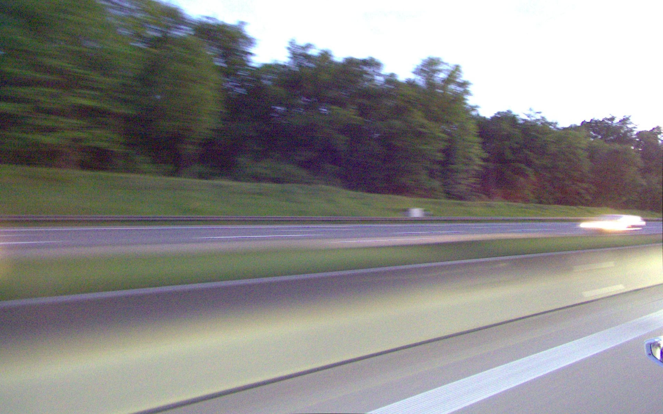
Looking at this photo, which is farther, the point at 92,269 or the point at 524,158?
the point at 524,158

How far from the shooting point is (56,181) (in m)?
26.3

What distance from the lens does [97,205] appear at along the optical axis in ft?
79.8

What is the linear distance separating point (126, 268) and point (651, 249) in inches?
407

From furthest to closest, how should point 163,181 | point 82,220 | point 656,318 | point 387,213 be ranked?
point 387,213, point 163,181, point 82,220, point 656,318

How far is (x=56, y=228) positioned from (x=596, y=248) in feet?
80.9

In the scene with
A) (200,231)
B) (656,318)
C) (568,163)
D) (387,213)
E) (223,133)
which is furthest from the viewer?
(568,163)

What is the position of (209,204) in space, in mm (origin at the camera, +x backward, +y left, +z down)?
(-28843, 10591, -433)

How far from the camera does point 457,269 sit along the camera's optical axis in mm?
4456

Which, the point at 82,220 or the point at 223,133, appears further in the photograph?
the point at 223,133

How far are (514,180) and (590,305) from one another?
6873cm

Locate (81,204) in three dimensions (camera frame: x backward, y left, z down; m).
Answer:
(-24.02, 17.83, -0.32)

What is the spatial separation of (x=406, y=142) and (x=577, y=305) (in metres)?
48.3

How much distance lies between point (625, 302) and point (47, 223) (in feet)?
91.5

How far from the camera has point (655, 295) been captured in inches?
252

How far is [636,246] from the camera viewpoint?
7618 millimetres

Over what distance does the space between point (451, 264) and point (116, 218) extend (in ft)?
82.2

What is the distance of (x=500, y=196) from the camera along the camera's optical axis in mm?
66470

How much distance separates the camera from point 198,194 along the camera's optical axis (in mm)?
30672

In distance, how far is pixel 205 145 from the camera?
46261 mm

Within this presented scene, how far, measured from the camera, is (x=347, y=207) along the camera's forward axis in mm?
36058

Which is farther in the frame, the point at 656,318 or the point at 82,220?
the point at 82,220

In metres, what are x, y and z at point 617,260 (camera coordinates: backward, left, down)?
(-6.82, -5.70, 0.99)
